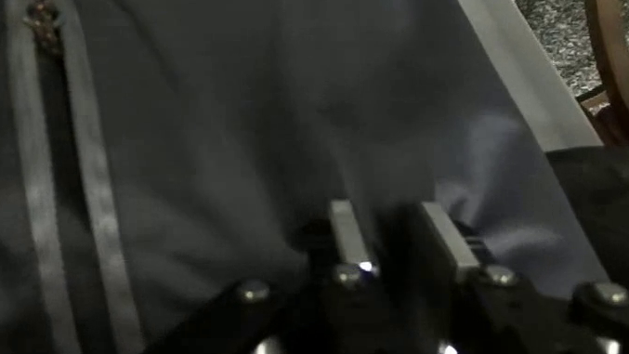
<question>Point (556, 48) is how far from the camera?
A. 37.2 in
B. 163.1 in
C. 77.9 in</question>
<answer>A</answer>
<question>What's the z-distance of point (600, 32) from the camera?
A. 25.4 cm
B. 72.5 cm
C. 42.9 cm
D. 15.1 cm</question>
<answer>B</answer>
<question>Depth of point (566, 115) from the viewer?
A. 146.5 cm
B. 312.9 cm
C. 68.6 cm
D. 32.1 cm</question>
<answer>D</answer>
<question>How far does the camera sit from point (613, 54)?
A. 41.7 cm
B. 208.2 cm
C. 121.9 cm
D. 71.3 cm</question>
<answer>D</answer>
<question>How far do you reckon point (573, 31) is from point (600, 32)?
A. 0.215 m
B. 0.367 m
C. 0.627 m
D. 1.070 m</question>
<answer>A</answer>
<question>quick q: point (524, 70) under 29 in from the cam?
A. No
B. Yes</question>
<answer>B</answer>
